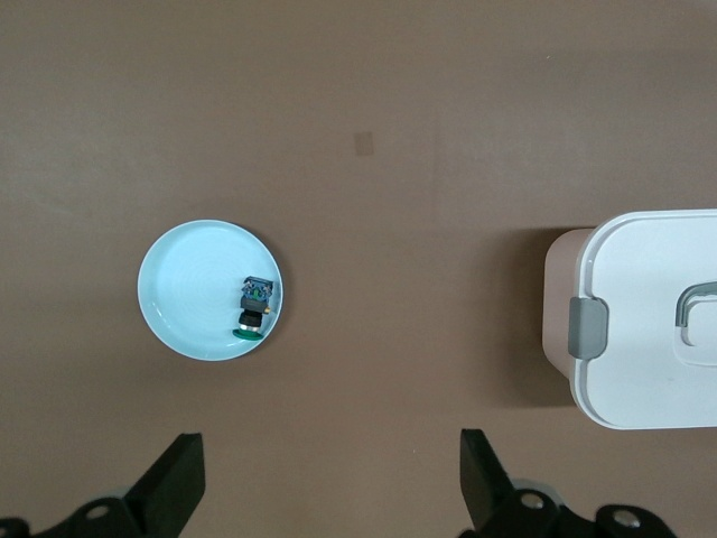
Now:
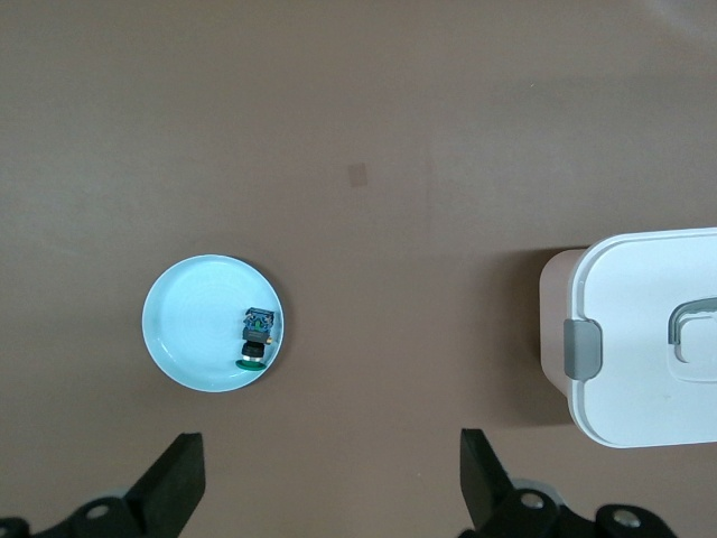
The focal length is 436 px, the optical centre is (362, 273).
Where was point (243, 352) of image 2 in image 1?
[240, 321]
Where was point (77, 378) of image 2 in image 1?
[71, 342]
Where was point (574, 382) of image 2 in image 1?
[577, 361]
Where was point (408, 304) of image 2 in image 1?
[410, 278]
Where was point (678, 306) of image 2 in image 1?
[687, 288]
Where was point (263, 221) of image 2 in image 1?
[265, 187]
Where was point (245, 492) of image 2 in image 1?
[239, 462]
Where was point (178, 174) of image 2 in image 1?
[178, 135]
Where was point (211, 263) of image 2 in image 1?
[210, 229]
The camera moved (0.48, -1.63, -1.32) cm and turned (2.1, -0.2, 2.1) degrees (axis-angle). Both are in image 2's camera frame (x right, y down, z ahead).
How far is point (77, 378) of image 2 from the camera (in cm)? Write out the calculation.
Same point in image 1: (71, 342)
Lens distortion: small
Corrected for the turn = (71, 342) rotated by (-2.1, 0.2, -2.1) degrees = (74, 369)
Shift in y = 369 - 378 = -9 px, too small to triangulate
Depth ≈ 58.9 cm
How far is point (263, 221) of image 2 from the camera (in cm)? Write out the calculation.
Same point in image 1: (265, 187)
Lens distortion: small
Corrected for the turn = (265, 187) rotated by (-2.1, 0.2, -2.1) degrees = (264, 207)
Shift in y = 207 - 221 = -14 px
Pixels from centre = 207 - 273 = -66 px
Depth = (focal length * move down - pixels from centre * move ahead) / shift = (436 * (-1.63) - (-66) * (-1.32)) / (-14) = (-710.68 - 87.12) / (-14) = -797.8 / (-14) = 57.0 cm
